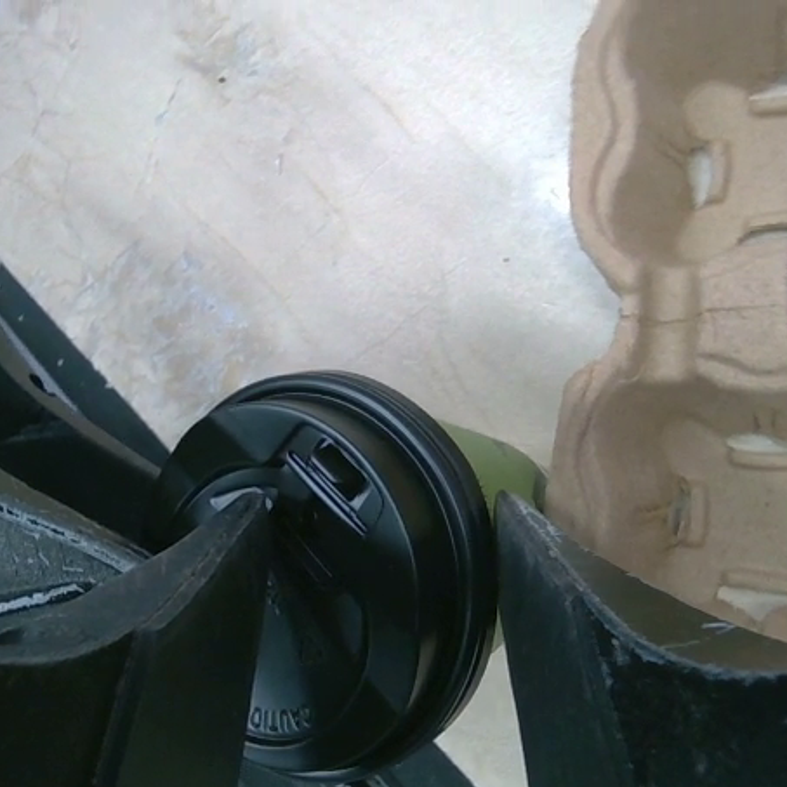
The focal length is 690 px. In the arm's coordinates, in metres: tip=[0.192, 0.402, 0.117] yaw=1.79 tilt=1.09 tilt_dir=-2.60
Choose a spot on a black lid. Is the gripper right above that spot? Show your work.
Black lid: pixel (381, 595)
Where the gripper would land: (382, 509)
Offset right in the picture ≈ 0.010 m
Offset up in the picture ≈ -0.016 m
Picture right, in the arm's axes = (cos(yaw), sin(yaw)) = (cos(1.79), sin(1.79)) = (-0.217, 0.976)
Picture up, in the arm's axes = (-sin(yaw), cos(yaw)) = (-0.976, -0.217)
Move = offset right · picture right + offset up · picture up = 0.010 · (-0.217, 0.976) + (-0.016) · (-0.976, -0.217) = (0.013, 0.013) m
Goal = tip + move = (0.192, 0.402) + (0.013, 0.013) = (0.205, 0.415) m
Distance to move = √(0.013² + 0.013²) = 0.018 m
Lined up (within 0.02 m)? 0.018 < 0.02, so yes
